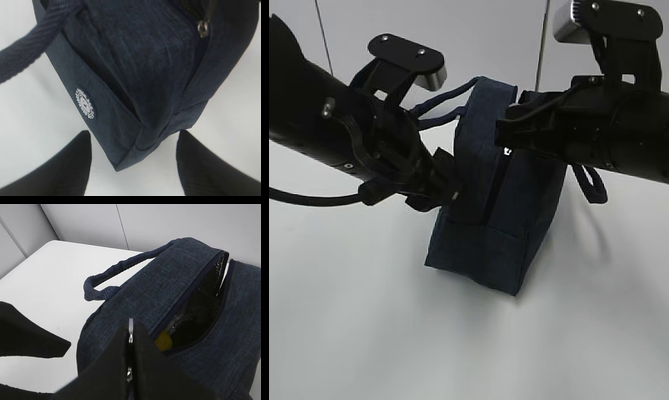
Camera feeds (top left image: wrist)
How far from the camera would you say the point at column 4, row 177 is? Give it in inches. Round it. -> approximately 10 inches
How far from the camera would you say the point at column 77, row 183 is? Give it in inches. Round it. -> approximately 4 inches
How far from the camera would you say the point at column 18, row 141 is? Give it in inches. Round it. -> approximately 11 inches
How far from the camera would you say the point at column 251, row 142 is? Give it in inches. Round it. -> approximately 12 inches
